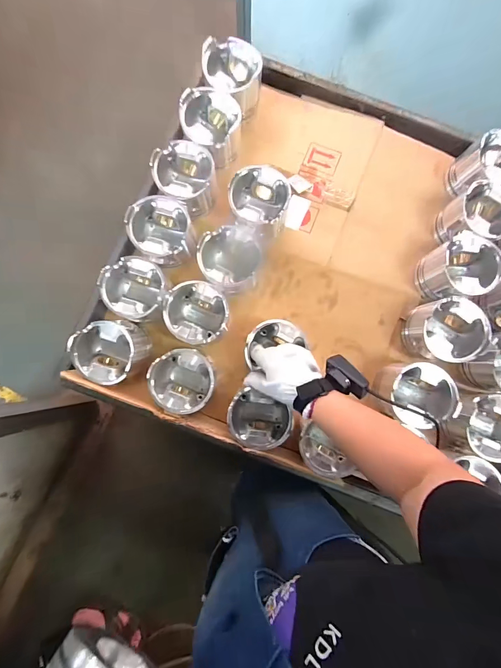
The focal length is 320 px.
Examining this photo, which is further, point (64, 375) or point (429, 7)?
point (429, 7)

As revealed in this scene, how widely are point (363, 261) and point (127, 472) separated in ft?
4.202

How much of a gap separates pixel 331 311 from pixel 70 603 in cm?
151.3

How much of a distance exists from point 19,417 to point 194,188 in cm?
77.9

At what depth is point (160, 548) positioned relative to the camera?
4.479ft

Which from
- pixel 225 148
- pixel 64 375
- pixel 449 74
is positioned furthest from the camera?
pixel 449 74

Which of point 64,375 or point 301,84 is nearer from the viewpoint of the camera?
point 64,375

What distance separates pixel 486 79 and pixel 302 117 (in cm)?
109.6

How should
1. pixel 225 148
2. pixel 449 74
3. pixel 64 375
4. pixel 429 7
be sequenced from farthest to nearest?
pixel 449 74 > pixel 429 7 > pixel 225 148 > pixel 64 375

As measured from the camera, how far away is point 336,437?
428 millimetres

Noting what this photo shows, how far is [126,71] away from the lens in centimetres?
121.2

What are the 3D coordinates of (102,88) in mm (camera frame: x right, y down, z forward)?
(-549, -912, 1206)

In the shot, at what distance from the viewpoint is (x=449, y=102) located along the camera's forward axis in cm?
134.1

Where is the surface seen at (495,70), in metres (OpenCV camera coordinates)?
(0.932, -1.002, 1.230)

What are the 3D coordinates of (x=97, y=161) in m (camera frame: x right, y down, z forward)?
(-0.617, -0.697, 1.308)

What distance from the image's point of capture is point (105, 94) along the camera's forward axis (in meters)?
1.222

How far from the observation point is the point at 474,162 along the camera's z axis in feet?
2.016

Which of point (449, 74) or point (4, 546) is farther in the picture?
point (449, 74)

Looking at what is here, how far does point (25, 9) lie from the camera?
3.187ft

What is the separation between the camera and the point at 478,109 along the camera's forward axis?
1.335 metres

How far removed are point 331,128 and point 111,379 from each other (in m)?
0.685

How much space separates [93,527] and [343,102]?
5.502 feet

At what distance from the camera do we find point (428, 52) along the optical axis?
3.883 feet
